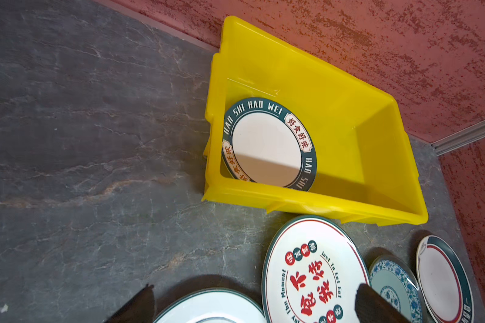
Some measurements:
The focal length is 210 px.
Q1. does the plastic bin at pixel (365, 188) fall within 25cm of gripper tips
Format: JSON
A1. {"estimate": false}

Q2. Euclidean distance, fingertips → the teal-rimmed plate at pixel (392, 278)? Give it in cm. Round it. Format: JSON
A2. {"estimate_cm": 41}

Q3. What is the current distance between the fingertips and the cream plate at pixel (315, 271)? Give it in cm. Round it. Format: JSON
A3. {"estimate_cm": 26}

